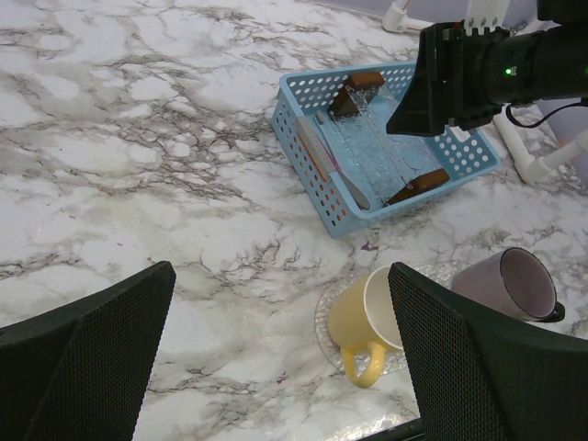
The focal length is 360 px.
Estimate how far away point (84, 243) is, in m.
0.358
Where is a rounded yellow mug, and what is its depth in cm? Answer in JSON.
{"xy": [362, 325], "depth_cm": 32.6}
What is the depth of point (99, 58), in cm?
45.7
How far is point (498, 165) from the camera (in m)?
0.527
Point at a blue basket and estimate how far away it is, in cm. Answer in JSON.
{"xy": [307, 92], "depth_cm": 49.3}
